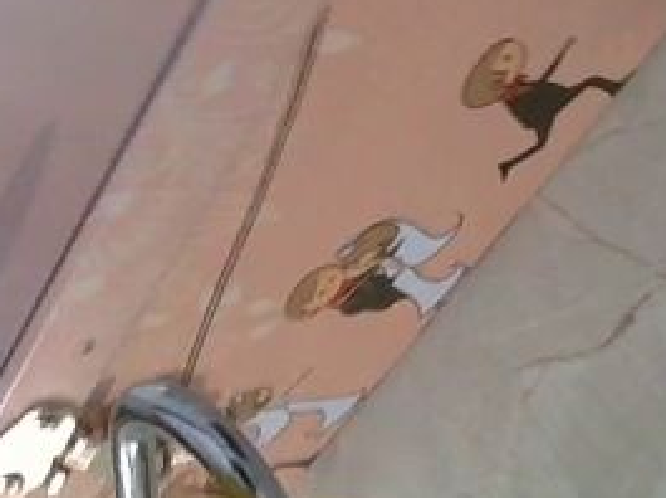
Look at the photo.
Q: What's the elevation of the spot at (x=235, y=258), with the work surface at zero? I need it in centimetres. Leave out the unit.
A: 5.7
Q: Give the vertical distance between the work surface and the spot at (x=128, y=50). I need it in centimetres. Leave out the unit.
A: 8.4
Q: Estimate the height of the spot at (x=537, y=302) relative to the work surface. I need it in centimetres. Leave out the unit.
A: 0.0
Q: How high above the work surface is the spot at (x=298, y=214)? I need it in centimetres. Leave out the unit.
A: 5.1
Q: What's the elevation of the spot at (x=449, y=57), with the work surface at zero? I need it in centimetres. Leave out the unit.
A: 4.3
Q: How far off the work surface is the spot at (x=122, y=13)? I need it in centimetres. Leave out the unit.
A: 8.4
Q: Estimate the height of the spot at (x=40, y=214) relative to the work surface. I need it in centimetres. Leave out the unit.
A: 8.3
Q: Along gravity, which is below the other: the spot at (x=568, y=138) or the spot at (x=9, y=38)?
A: spot at (x=568, y=138)
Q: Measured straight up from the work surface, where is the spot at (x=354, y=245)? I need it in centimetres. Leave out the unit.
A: 3.5
